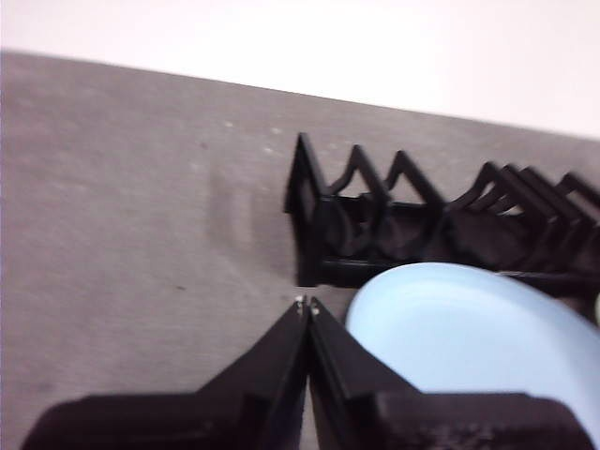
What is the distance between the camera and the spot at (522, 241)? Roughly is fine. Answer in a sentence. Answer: Its depth is about 39 cm.
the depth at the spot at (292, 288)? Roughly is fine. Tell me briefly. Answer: Somewhere near 32 cm.
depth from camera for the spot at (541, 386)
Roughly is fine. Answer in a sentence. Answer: The depth is 29 cm.
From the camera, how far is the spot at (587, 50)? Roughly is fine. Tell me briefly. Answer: Looks like 78 cm.
